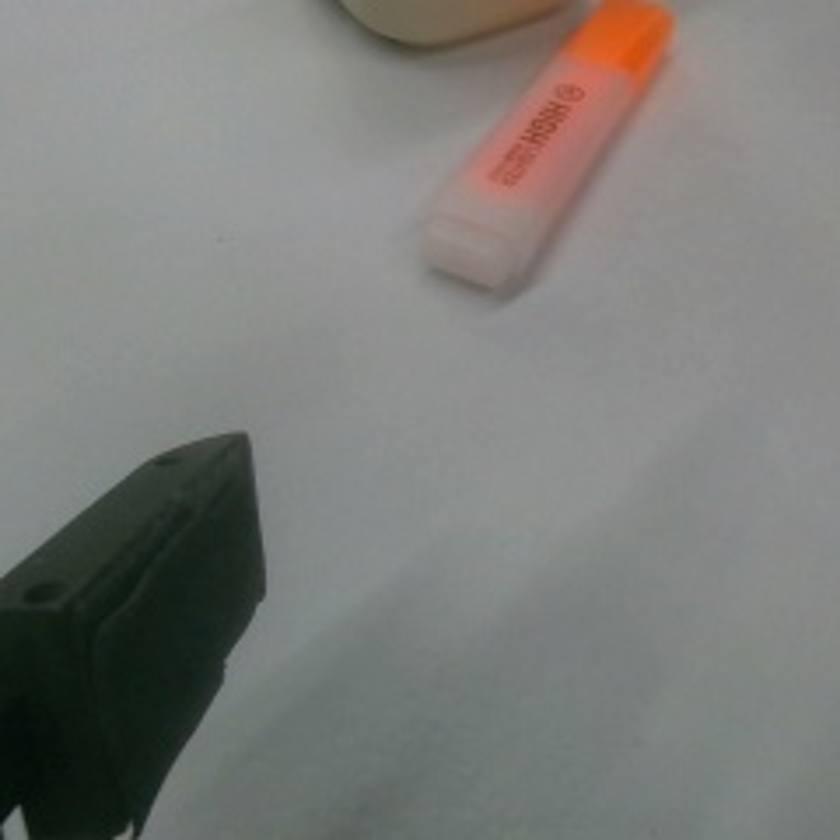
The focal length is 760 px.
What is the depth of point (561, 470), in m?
0.144
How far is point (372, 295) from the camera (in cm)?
16.6
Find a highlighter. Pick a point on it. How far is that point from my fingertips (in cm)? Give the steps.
Where the fingertips would meet: pixel (577, 463), depth ≈ 11.2 cm
Highlighter: pixel (551, 145), depth ≈ 17.9 cm
Ahead = object depth - fingertip depth = 17.9 - 11.2 = 6.7 cm
Right of the fingertips ≈ 0.0 cm
Down from the fingertips ≈ -7.1 cm
Distance = sqrt(ahead^2 + right^2 + down^2) = sqrt(6.7^2 + 0.0^2 + (-7.1)^2) = 9.8 cm
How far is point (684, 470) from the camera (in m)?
0.146
